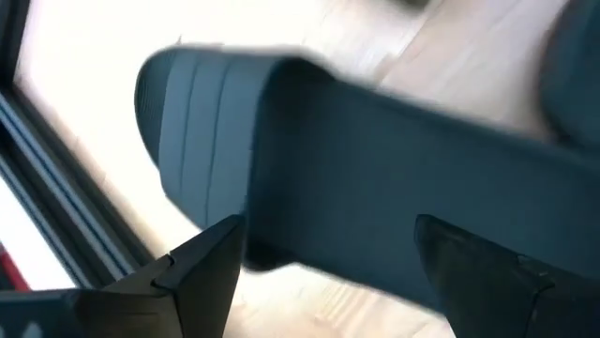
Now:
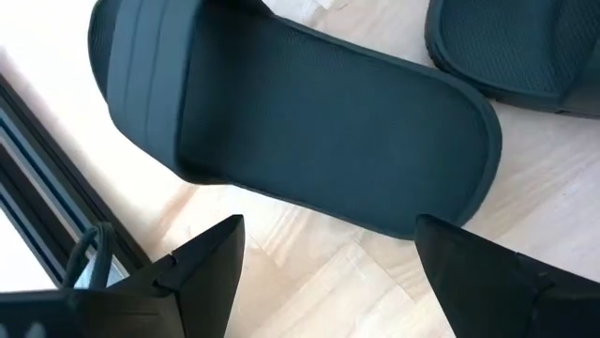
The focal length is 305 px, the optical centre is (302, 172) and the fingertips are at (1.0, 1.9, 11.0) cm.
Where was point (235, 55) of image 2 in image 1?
[296, 124]
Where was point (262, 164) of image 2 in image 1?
[328, 241]
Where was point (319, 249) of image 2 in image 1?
[396, 326]
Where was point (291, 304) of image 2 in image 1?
out of view
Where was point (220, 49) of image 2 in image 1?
[279, 119]
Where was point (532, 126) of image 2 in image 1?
out of view
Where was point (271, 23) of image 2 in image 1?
[336, 91]
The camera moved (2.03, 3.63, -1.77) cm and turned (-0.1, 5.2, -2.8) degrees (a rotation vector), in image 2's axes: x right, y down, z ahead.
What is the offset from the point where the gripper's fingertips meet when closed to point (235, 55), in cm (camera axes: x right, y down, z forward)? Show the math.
Same point in image 1: (296, 124)
Lens distortion: small
With the camera's turn undone = (296, 124) rotated by (0.1, -5.2, 2.8) degrees = (271, 122)
Disparity in y = 122 - 55 = 67 px
Pixels from centre = 122 - 172 = -50 px
Depth = (focal length · move down - pixels from centre · move ahead) / disparity = (305 · 3.63 - (-50) · (-1.77)) / 67 = (1107.15 - 88.5) / 67 = 1018.65 / 67 = 15.2 cm
Right of the camera = (x - centre x) · depth / focal length = (235 - 302) · 15.2 / 305 = -3.3 cm
Down from the camera = (y - centre y) · depth / focal length = (55 - 172) · 15.2 / 305 = -5.8 cm
From the fingertips = (right, down, depth) - fingertips = (-3.3, -5.8, 15.2) - (1.0, 1.9, 11.0) = (-4.3, -7.7, 4.2) cm
If I closed now, would that point be between the fingertips? no
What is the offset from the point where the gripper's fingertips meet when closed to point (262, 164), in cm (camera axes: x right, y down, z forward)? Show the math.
Same point in image 1: (328, 241)
Lens distortion: small
With the camera's turn undone = (328, 241) rotated by (0.1, -5.2, 2.8) degrees = (297, 241)
Disparity in y = 241 - 164 = 77 px
Pixels from centre = 241 - 172 = 69 px
Depth = (focal length · move down - pixels from centre · move ahead) / disparity = (305 · 3.63 - 69 · (-1.77)) / 77 = (1107.15 - (-122.13)) / 77 = 1229.28 / 77 = 16.0 cm
Right of the camera = (x - centre x) · depth / focal length = (262 - 302) · 16.0 / 305 = -2.1 cm
Down from the camera = (y - centre y) · depth / focal length = (164 - 172) · 16.0 / 305 = -0.4 cm
From the fingertips = (right, down, depth) - fingertips = (-2.1, -0.4, 16.0) - (1.0, 1.9, 11.0) = (-3.1, -2.3, 5.0) cm
If I closed now, would that point be between the fingertips? no
